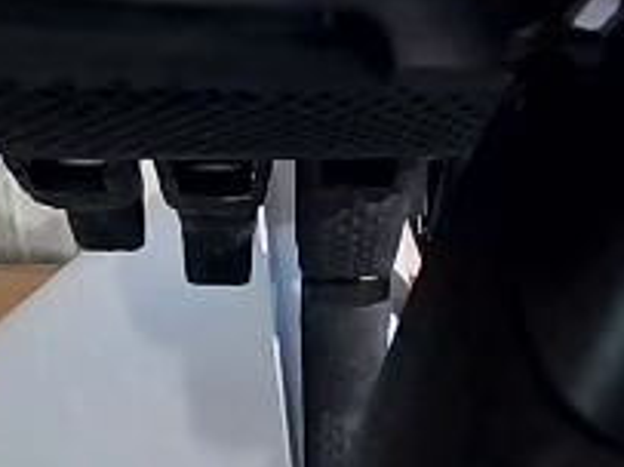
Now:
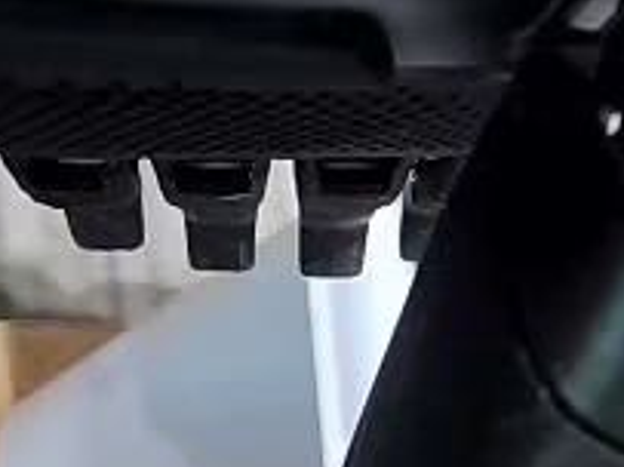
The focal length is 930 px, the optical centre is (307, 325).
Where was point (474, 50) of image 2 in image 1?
on the gripper
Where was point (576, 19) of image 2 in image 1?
on the gripper
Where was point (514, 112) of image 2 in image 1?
on the gripper
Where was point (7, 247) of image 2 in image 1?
out of view
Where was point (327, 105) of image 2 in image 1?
on the gripper
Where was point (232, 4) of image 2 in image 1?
on the gripper
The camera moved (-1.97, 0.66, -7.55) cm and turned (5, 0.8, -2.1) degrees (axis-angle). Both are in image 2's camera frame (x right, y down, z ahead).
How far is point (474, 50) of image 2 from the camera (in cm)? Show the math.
Same point in image 1: it moves with the camera, so can't triangulate
Depth by eye ≈ 6.3 cm
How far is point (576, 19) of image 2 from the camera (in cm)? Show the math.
Same point in image 1: it moves with the camera, so can't triangulate
Depth by eye ≈ 6.1 cm
